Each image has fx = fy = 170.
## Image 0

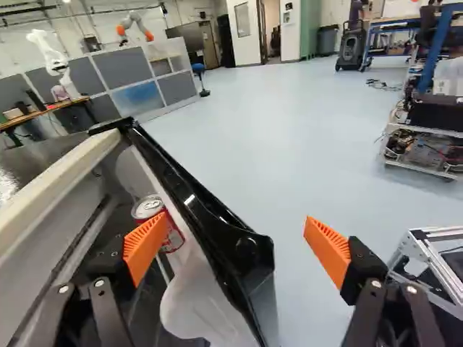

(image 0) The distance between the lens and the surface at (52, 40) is 17.3 feet.
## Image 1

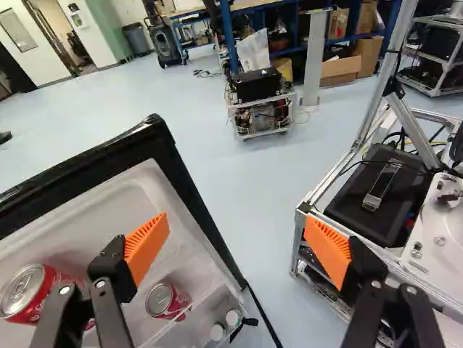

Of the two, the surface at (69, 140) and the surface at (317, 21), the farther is the surface at (69, 140).
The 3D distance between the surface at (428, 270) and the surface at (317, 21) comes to 6.0 feet.
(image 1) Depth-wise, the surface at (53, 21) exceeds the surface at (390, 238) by 16.5 feet.
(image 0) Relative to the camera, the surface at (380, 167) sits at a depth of 4.4 feet.
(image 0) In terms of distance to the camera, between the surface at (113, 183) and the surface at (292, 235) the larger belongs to the surface at (292, 235).
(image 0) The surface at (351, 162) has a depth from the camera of 4.7 feet.
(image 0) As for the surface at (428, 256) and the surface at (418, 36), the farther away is the surface at (418, 36).
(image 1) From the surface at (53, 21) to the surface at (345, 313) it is 30.1 feet.
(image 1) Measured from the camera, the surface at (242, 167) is 4.4 feet away.
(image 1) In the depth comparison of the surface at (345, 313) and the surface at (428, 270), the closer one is the surface at (428, 270).
